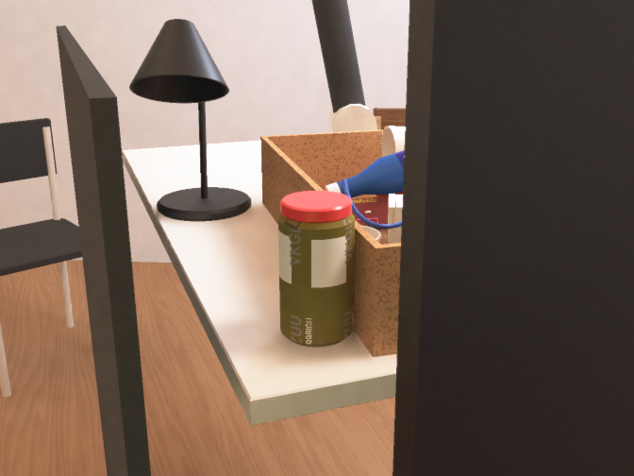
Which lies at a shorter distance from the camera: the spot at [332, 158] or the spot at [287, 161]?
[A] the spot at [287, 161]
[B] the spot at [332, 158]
A

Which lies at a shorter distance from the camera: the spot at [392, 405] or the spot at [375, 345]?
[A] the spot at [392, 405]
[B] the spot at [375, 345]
B

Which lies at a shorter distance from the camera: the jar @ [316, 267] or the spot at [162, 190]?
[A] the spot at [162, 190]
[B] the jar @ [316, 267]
B

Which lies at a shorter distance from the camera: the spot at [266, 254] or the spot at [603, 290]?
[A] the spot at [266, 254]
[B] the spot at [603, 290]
B

